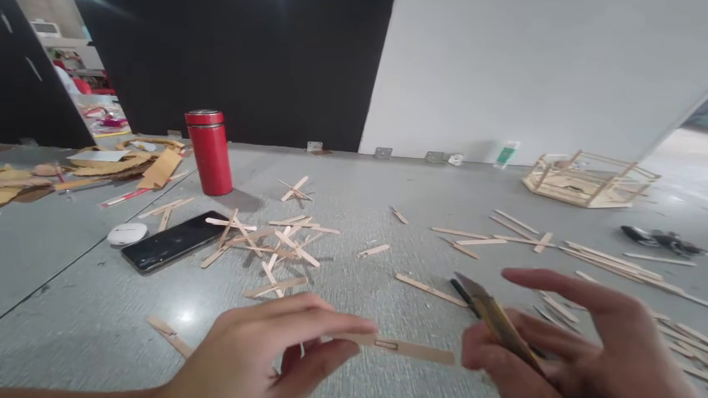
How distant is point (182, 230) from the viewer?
409 millimetres

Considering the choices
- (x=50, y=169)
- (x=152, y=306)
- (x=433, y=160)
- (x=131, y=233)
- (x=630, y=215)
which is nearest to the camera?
(x=152, y=306)

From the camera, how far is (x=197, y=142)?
0.444 m

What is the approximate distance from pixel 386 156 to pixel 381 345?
76.0cm

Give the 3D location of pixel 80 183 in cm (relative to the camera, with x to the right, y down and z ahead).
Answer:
(-59.7, -4.4, 48.0)

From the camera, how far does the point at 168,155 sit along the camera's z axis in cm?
60.5

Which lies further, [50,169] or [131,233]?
[50,169]

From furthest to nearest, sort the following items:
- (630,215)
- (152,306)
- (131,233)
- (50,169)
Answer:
(630,215), (50,169), (131,233), (152,306)

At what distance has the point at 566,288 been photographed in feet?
0.530

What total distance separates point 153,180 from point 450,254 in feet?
2.034

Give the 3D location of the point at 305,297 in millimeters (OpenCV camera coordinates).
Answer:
(-34, 89, 188)

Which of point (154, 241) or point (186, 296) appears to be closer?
point (186, 296)

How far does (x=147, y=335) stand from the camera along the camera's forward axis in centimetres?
26.5

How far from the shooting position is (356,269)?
0.415 meters

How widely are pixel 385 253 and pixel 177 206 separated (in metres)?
0.401

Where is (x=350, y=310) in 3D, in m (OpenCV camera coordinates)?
(-0.007, 0.181, 0.351)

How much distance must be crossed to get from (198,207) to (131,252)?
0.521 ft

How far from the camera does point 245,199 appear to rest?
1.764 ft

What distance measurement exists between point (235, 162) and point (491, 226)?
2.076 ft

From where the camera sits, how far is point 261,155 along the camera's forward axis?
2.529 feet

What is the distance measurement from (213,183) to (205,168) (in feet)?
0.158

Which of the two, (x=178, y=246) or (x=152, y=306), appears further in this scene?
(x=178, y=246)

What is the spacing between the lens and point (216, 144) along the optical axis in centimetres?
46.0
